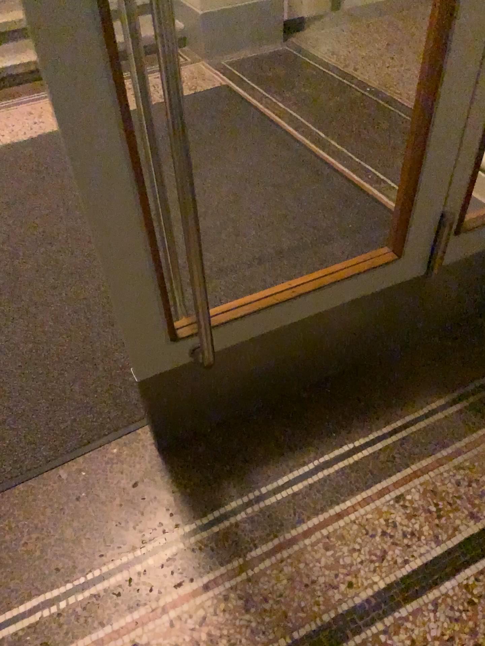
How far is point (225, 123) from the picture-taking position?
291cm

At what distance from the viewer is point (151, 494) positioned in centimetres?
141

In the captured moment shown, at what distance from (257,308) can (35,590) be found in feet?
2.79

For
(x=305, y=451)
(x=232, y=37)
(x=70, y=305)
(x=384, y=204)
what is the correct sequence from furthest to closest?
(x=232, y=37), (x=384, y=204), (x=70, y=305), (x=305, y=451)

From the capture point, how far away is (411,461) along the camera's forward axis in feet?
4.74

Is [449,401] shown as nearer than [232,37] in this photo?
Yes

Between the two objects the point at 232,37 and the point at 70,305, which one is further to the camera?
the point at 232,37

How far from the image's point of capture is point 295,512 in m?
1.37

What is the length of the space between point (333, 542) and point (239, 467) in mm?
309

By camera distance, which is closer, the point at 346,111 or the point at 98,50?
the point at 98,50

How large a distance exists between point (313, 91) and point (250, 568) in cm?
269

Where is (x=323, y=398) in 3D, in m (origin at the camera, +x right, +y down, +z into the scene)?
(0.24, 0.25, 1.60)

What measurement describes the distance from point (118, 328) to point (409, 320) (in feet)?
2.99

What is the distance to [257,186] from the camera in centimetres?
243

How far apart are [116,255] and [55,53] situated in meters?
0.36

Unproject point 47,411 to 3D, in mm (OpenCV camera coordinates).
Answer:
(-582, 287, 1615)

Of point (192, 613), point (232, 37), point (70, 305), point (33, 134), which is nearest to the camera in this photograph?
point (192, 613)

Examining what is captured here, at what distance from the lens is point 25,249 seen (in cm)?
219

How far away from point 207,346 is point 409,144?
0.63m

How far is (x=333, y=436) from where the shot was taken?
1.51m

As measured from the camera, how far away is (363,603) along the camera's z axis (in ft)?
3.98

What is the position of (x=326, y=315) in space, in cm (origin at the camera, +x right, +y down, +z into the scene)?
(22, 0, 142)

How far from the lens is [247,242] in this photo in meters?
2.15
